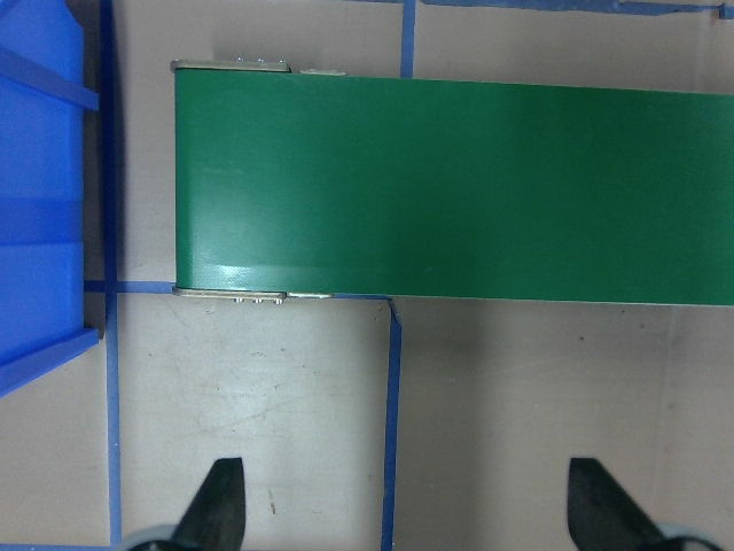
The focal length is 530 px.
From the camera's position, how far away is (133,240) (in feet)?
1.443

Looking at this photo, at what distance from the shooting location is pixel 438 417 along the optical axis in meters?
0.464

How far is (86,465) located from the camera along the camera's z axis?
18.19 inches

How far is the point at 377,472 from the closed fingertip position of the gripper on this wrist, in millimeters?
329

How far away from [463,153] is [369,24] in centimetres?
14.4

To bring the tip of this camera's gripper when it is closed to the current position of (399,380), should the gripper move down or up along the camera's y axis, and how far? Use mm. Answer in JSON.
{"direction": "down", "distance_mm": 33}

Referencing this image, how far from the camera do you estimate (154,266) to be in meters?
0.443

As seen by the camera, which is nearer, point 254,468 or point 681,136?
point 681,136

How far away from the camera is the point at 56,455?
460 mm

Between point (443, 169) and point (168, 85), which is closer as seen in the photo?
point (443, 169)

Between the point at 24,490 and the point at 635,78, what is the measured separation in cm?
62.9

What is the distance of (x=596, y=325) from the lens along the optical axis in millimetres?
458

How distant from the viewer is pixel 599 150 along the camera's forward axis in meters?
0.369

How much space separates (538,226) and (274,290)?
0.631 ft

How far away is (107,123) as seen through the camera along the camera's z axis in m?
0.428

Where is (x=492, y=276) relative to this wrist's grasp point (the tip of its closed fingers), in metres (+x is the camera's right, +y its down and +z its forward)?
(0.074, -0.057, 0.218)

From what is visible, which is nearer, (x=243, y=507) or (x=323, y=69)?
(x=243, y=507)

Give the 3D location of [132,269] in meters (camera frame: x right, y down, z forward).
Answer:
(-0.200, -0.004, 0.443)

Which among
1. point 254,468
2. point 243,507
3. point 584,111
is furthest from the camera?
point 254,468

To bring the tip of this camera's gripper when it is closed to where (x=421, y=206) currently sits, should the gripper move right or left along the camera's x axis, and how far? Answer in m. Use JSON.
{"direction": "right", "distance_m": 0.023}

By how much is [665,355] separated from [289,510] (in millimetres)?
358

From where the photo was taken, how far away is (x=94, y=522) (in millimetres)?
468

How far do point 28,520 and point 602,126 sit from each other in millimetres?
573

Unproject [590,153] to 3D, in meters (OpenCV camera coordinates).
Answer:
(0.152, -0.084, 0.369)

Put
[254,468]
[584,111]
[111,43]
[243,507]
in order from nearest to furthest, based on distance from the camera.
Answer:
[243,507], [584,111], [111,43], [254,468]

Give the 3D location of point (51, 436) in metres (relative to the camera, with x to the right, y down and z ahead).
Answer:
(-0.278, 0.141, 0.458)

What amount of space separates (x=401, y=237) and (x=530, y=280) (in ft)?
0.318
